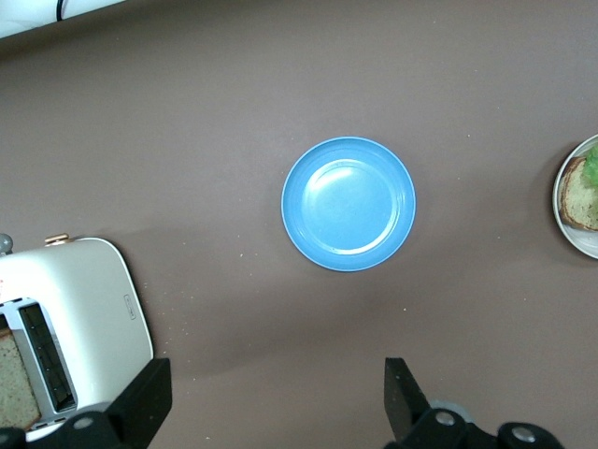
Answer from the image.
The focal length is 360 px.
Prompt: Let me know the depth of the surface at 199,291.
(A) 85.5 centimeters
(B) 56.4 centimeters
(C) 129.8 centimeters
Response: (B) 56.4 centimeters

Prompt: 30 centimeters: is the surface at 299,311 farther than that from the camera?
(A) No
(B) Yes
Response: (B) Yes

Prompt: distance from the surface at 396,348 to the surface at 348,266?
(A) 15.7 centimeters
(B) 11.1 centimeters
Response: (A) 15.7 centimeters

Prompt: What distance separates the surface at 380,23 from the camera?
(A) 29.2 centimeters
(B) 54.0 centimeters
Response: (B) 54.0 centimeters

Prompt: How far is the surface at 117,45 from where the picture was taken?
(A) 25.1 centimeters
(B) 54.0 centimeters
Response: (B) 54.0 centimeters

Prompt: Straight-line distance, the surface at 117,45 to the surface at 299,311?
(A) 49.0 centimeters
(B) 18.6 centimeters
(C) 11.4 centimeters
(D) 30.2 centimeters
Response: (A) 49.0 centimeters

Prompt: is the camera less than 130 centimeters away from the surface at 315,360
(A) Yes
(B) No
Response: (A) Yes

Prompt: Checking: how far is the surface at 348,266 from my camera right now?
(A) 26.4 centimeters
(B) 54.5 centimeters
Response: (B) 54.5 centimeters

